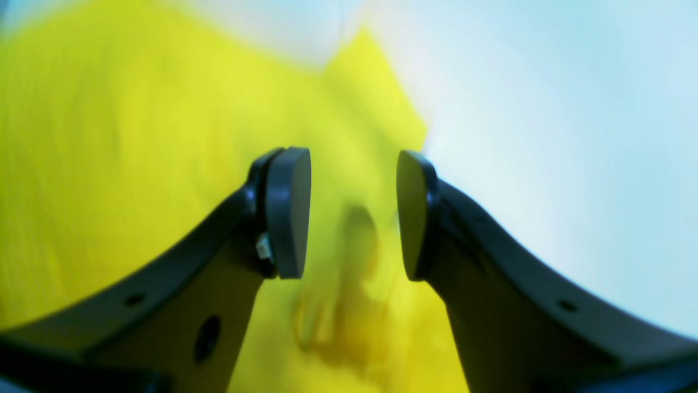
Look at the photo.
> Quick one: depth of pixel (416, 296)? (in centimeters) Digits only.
21.4
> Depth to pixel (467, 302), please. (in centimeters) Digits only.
7.6
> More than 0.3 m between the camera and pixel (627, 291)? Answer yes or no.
No.
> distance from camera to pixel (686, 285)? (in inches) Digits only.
7.0
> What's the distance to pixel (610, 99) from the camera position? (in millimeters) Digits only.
182
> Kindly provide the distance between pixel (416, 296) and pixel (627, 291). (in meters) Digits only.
0.130
